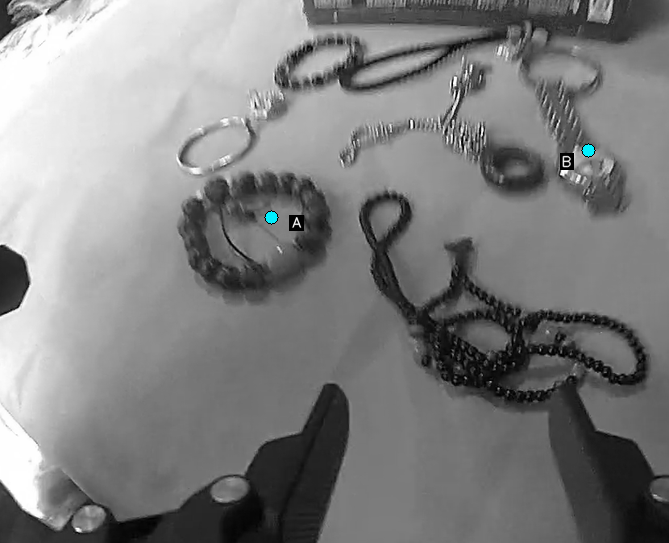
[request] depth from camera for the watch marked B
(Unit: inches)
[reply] The depth is 8.2 inches.
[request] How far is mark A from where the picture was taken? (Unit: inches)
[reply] Mark A sits about 9.3 inches away.
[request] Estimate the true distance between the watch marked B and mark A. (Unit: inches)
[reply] It comes to 6.1 inches.
